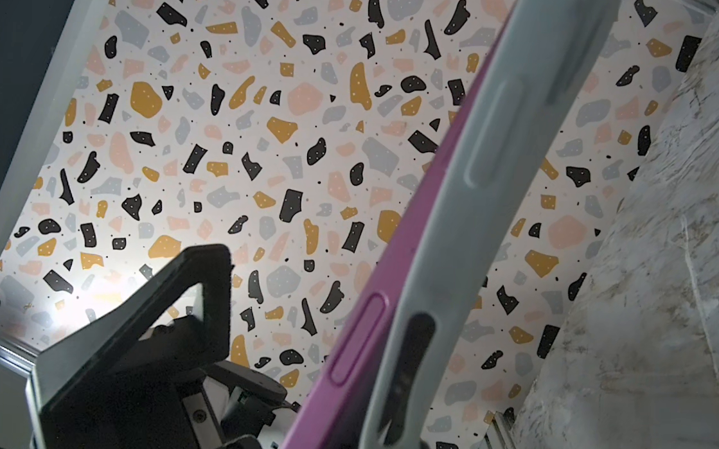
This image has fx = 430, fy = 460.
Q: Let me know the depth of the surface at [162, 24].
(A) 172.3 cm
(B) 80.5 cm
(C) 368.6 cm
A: B
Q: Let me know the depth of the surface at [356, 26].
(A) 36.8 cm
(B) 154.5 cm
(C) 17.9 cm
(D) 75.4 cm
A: D
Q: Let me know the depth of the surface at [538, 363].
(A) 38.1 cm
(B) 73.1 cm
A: B
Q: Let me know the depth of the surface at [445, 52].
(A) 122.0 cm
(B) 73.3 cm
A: B
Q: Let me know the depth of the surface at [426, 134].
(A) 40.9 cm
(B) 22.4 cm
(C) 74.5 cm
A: C
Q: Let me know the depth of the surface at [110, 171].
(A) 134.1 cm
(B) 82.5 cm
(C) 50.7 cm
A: B
